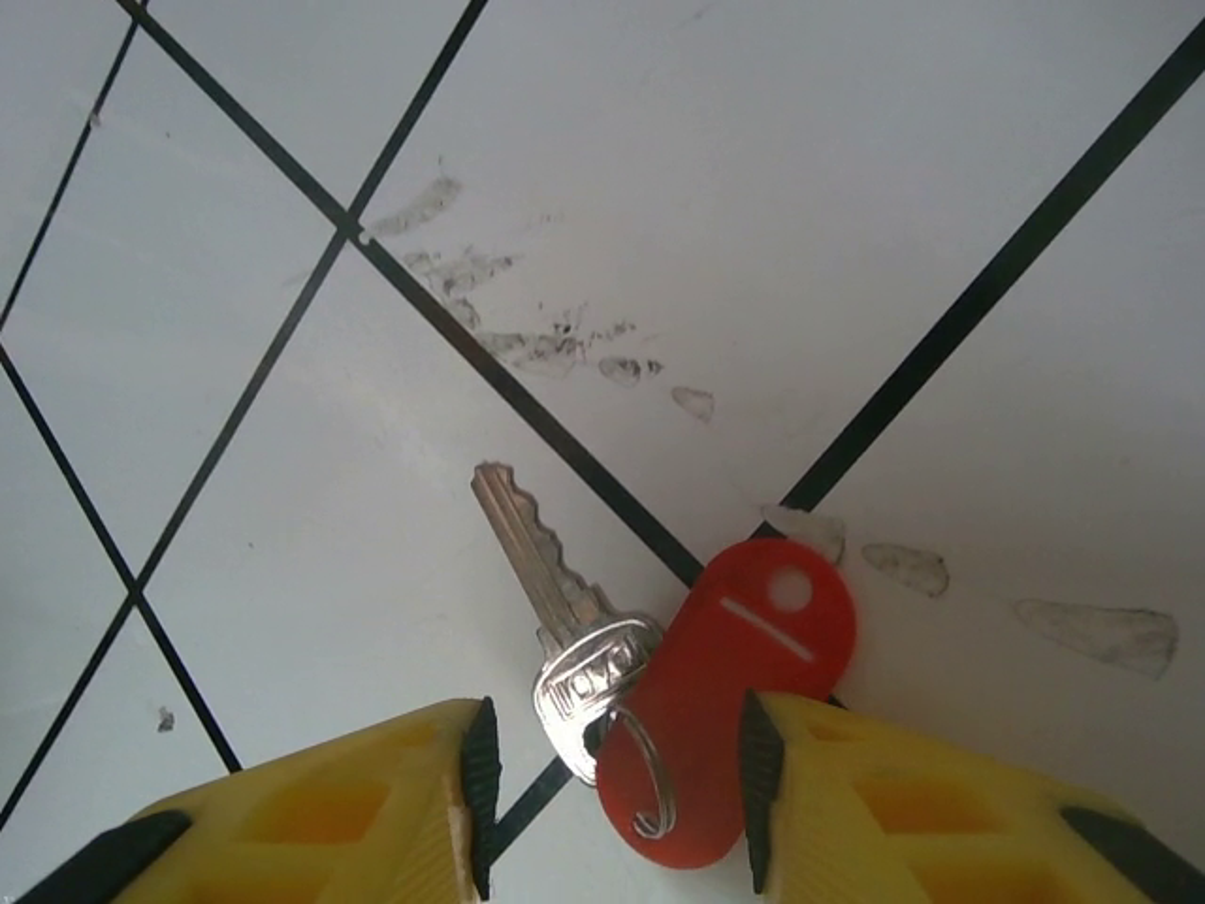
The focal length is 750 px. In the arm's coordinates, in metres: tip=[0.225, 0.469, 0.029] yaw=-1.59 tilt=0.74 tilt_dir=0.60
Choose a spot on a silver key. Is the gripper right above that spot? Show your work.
Silver key: at (543, 575)
Where the gripper would land: (656, 716)
Error right in the image ≈ -0.020 m
Error up in the image ≈ 0.019 m
Image right, in the arm's axes = (cos(yaw), sin(yaw)) = (cos(-1.59), sin(-1.59)) = (-0.019, -1.000)
Image up, in the arm's axes = (-sin(yaw), cos(yaw)) = (1.000, -0.019)
Move = error right × image right + error up × image up = -0.020 × (-0.019, -1.000) + 0.019 × (1.000, -0.019) = (0.019, 0.020) m
New position = tip + move = (0.225, 0.469) + (0.019, 0.020) = (0.244, 0.489) m
Distance to move = √(0.019² + 0.020²) = 0.028 m
Lined up (within 0.02 m)? 0.028 ≥ 0.02, so no
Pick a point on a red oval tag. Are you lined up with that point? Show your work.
Red oval tag: at (763, 660)
Where the gripper would land: (656, 716)
Error right in the image ≈ 0.016 m
Error up in the image ≈ 0.008 m
Image right, in the arm's axes = (cos(yaw), sin(yaw)) = (cos(-1.59), sin(-1.59)) = (-0.019, -1.000)
Image up, in the arm's axes = (-sin(yaw), cos(yaw)) = (1.000, -0.019)
Move = error right × image right + error up × image up = 0.016 × (-0.019, -1.000) + 0.008 × (1.000, -0.019) = (0.008, -0.016) m
New position = tip + move = (0.225, 0.469) + (0.008, -0.016) = (0.233, 0.453) m
Distance to move = √(0.008² + (-0.016)²) = 0.018 m
Lined up (within 0.02 m)? 0.018 < 0.02, so yes
